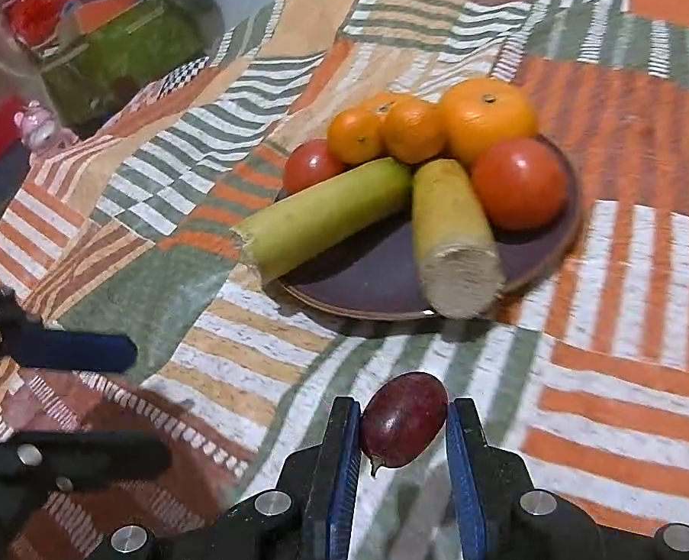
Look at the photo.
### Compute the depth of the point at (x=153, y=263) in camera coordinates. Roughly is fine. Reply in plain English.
From the viewpoint of this photo, the point at (x=153, y=263) is 34 cm away.

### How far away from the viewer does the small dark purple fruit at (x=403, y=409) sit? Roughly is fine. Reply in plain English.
From the look of it, the small dark purple fruit at (x=403, y=409) is 11 cm from the camera.

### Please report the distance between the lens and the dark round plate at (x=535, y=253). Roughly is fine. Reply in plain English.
The camera sees the dark round plate at (x=535, y=253) at a depth of 22 cm.

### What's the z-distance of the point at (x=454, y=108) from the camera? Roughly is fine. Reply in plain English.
Along the camera's viewing axis, the point at (x=454, y=108) is 26 cm out.

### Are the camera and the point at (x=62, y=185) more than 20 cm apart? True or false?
True

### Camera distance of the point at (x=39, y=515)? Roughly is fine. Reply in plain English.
Relative to the camera, the point at (x=39, y=515) sits at a depth of 19 cm.

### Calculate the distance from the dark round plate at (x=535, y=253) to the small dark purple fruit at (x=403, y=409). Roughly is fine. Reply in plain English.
The straight-line distance between the dark round plate at (x=535, y=253) and the small dark purple fruit at (x=403, y=409) is 14 cm.

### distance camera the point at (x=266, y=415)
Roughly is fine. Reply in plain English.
Relative to the camera, the point at (x=266, y=415) sits at a depth of 21 cm.

